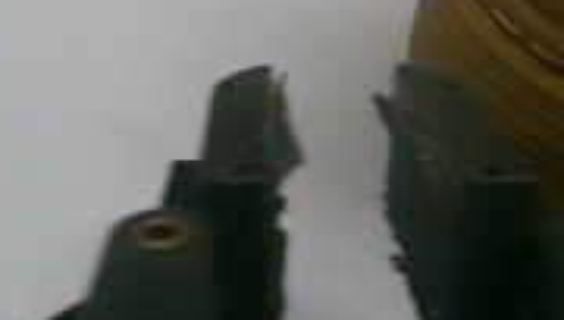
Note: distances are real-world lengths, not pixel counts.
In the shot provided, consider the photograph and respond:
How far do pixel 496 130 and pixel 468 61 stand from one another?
0.135 ft

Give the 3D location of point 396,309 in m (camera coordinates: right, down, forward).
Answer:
(0.024, 0.031, 0.147)

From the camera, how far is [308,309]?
0.148 metres

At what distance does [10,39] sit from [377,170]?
11.6 centimetres

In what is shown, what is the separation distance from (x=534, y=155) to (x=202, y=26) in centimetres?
10.5

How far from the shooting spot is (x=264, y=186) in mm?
76

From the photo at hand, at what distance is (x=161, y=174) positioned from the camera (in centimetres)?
16.9

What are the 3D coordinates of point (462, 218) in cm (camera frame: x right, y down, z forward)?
(2.0, 0.6, 7.6)

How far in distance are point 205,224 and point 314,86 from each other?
0.110 m

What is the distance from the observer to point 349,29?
7.40 inches

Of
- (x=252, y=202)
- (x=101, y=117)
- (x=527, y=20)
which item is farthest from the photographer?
(x=101, y=117)

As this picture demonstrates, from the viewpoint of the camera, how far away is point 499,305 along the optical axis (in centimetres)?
8.0

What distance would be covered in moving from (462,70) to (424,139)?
48 mm

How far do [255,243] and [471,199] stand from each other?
0.024 meters

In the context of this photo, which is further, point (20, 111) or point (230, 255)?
point (20, 111)

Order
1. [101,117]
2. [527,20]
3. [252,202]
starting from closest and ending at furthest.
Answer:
[252,202], [527,20], [101,117]

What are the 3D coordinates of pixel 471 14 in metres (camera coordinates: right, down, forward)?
(0.035, -0.027, 0.125)

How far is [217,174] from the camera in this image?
0.252 ft

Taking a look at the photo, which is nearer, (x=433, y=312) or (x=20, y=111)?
(x=433, y=312)

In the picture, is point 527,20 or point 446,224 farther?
point 527,20

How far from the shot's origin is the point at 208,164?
0.079m

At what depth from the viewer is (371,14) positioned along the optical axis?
191 millimetres

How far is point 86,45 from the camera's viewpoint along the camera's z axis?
0.635 feet
